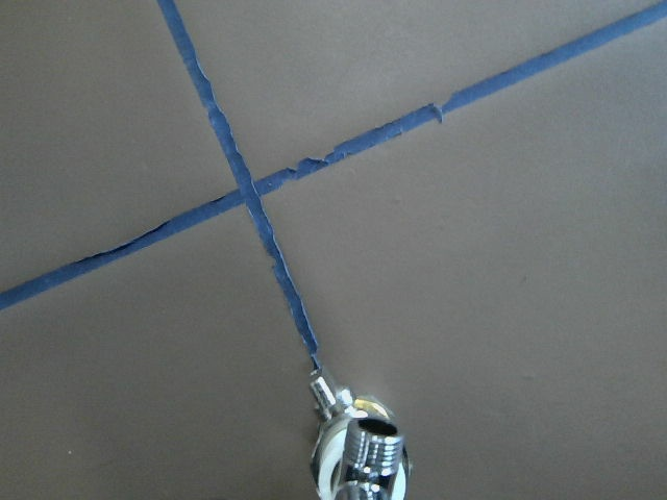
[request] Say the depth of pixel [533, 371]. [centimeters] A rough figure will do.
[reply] 28 centimeters
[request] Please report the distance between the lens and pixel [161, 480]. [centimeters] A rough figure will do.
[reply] 28 centimeters
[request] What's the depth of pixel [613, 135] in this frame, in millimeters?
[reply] 293 millimeters
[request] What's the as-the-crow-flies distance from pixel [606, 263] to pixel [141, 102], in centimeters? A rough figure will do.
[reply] 30 centimeters
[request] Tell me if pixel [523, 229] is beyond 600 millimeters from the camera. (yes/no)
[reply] no
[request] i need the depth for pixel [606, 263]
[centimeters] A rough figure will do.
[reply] 28 centimeters
